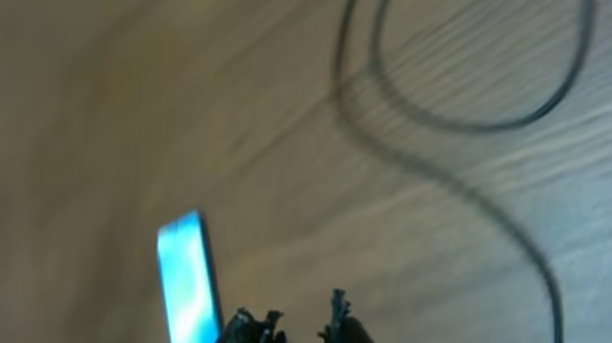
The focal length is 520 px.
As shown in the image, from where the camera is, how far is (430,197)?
396 millimetres

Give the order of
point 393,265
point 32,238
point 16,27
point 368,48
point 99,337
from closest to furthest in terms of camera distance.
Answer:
point 393,265 < point 368,48 < point 99,337 < point 16,27 < point 32,238

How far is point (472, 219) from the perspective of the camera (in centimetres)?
37.3

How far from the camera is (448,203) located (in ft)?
1.266

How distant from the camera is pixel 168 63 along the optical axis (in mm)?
631

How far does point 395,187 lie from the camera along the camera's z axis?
0.415 m

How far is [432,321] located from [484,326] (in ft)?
0.127

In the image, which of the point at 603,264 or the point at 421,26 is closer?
the point at 603,264

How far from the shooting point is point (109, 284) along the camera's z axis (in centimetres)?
63.7

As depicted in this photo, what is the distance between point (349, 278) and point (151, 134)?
330mm

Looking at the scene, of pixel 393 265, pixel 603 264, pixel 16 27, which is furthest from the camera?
pixel 16 27

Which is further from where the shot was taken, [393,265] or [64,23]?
[64,23]

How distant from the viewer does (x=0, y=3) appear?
0.637 metres

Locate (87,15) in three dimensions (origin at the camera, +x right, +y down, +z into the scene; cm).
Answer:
(-29.2, -21.0, 68.2)

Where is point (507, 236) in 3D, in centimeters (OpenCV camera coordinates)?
(13.8, 4.5, 35.7)

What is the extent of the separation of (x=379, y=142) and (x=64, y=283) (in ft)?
1.659

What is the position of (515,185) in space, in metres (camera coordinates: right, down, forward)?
(0.145, 0.010, 0.358)

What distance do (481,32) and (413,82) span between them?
0.064 meters

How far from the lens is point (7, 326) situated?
78.7 centimetres

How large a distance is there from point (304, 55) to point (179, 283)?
0.269 meters

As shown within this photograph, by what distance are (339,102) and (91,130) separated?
0.419 m

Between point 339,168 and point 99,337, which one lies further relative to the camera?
point 99,337

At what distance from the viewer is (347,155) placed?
1.470 ft
